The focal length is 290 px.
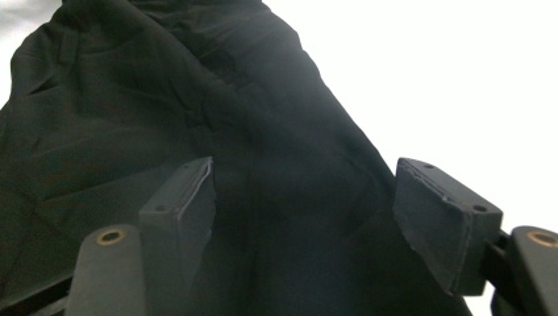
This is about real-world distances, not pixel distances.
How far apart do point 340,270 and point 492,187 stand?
10.1cm

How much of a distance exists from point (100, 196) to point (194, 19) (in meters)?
0.146

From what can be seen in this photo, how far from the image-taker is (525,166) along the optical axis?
15.6cm

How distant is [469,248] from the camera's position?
67mm

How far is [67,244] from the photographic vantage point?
128mm

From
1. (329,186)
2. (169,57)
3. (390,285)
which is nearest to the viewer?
(390,285)

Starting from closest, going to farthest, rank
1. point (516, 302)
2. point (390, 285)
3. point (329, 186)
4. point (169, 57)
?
point (516, 302)
point (390, 285)
point (329, 186)
point (169, 57)

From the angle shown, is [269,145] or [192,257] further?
[269,145]

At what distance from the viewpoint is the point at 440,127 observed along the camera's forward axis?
17.4 centimetres

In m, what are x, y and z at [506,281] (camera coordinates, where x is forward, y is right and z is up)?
(0.061, 0.049, -0.027)

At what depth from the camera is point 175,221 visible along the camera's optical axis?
0.208 feet

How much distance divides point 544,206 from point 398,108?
0.089 metres

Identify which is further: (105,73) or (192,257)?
(105,73)

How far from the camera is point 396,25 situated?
235 mm

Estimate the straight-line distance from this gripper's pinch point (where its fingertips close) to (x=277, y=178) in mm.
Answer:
34

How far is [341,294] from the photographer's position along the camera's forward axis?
10.2cm

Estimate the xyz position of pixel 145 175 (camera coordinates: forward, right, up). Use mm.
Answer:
(154, -72, -10)

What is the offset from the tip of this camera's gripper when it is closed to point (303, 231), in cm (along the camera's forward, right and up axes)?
(1.2, 0.2, -2.5)

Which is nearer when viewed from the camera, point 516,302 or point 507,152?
point 516,302

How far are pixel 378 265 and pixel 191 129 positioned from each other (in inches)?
4.80

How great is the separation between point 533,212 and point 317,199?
109 millimetres

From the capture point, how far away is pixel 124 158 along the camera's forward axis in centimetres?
15.8

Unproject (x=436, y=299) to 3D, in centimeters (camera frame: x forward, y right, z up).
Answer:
(9.8, 5.5, -4.9)

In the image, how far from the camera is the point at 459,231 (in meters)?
0.067

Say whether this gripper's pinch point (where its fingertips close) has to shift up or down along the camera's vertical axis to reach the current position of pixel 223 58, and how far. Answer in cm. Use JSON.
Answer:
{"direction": "up", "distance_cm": 7.3}

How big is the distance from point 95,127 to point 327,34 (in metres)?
0.179

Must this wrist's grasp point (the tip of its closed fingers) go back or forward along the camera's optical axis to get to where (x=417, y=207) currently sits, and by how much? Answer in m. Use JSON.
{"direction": "back", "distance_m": 0.029}
